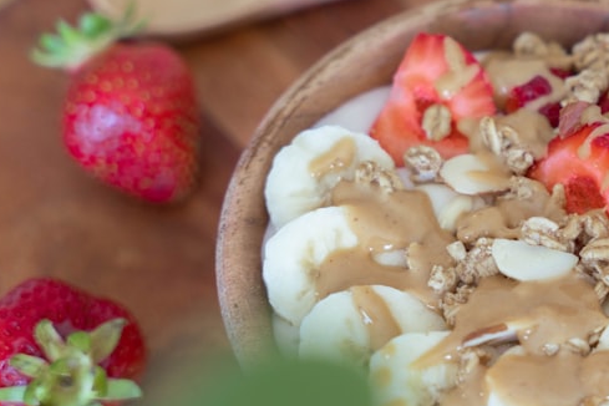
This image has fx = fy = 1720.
I want to know how far the sliced strawberry near column 607, row 181 is from the camera. Answer in a sentence.
=> The depth is 0.322 m.
Tell me the distance between the whole strawberry near column 125, row 106 and the spot at column 5, row 186. Tell me briefly.
=> About 0.036 m apart.
farther from camera: the spot at column 163, row 11 than the spot at column 598, row 196? Yes or no?
=> yes
Would you say the whole strawberry near column 125, row 106 lies more than 0.87 m from where the camera is? Yes or no?
=> no
How far from the camera would you say the spot at column 5, row 186 is? Answer in a sentence.
=> The depth is 0.375 m.
Now find how far the spot at column 163, row 11 is from the spot at column 268, row 250. Tell me briefly.
=> About 0.098 m.
How far is the spot at column 268, row 250 from me, looking through this camera? Tell me briefly.
=> 0.323 m or so.
